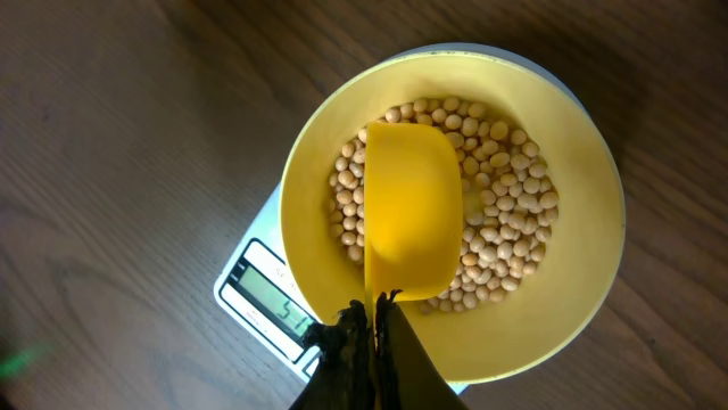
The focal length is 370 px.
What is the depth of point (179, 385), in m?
0.279
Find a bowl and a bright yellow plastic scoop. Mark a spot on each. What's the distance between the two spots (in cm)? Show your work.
Bowl: at (486, 342), depth: about 14.8 cm
Bright yellow plastic scoop: at (413, 191), depth: about 11.6 cm
Offset in the image plane: about 6.9 cm
Depth offset = 14.8 - 11.6 = 3.2 cm
Distance = sqrt(offset in the image plane^2 + depth offset^2) = sqrt(6.9^2 + 3.2^2) = 7.6 cm
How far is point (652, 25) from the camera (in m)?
0.175
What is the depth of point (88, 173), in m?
0.269
